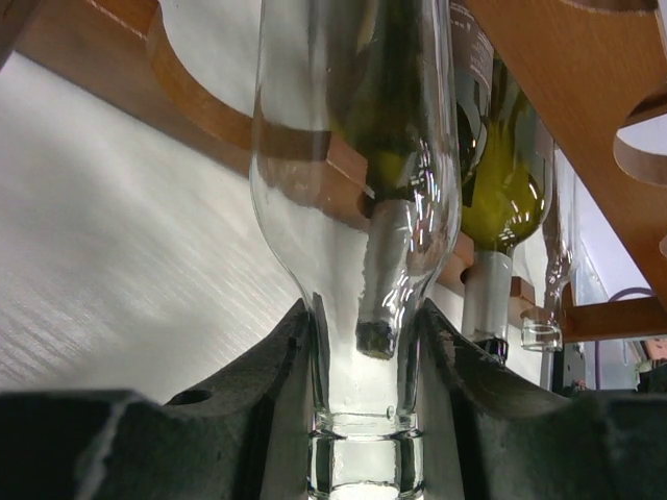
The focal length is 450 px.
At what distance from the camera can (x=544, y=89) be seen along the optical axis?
0.13 meters

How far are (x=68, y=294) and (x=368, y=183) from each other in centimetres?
9.5

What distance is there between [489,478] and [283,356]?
51 millimetres

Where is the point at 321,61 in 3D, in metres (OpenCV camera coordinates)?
(-0.003, -0.047, 0.114)

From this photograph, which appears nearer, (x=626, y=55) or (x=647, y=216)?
(x=626, y=55)

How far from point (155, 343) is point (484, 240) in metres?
0.20

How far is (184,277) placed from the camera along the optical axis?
0.17m

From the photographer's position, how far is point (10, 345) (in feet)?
0.41

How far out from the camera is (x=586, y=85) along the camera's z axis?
127mm

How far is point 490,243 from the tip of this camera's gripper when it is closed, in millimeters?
152

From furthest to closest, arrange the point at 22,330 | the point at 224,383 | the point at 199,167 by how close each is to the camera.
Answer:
the point at 199,167
the point at 22,330
the point at 224,383

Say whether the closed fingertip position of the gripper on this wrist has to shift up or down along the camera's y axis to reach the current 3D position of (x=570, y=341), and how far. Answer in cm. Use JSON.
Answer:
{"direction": "down", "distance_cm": 5.6}

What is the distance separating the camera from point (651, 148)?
1.708 ft

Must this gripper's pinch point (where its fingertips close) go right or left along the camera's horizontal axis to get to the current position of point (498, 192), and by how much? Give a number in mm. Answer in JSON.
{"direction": "right", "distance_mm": 87}

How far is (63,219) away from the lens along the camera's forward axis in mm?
141

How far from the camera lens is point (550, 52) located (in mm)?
119

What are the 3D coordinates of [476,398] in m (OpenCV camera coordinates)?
(0.023, 0.023, 0.069)

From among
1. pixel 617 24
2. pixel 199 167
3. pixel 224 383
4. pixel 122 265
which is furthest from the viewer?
pixel 199 167

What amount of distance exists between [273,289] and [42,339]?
8.4 centimetres

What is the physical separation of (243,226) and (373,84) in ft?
0.32

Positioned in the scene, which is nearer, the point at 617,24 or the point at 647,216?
the point at 617,24

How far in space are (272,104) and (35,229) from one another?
0.254 ft

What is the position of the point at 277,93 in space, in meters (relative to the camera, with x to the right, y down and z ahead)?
(-0.014, -0.041, 0.119)

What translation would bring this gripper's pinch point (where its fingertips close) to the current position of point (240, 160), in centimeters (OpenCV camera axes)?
(-4.9, -5.5, 3.7)

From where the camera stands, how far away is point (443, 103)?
4.71 inches

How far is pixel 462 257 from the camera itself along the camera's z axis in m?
0.27

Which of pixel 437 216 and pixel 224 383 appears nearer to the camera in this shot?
pixel 224 383
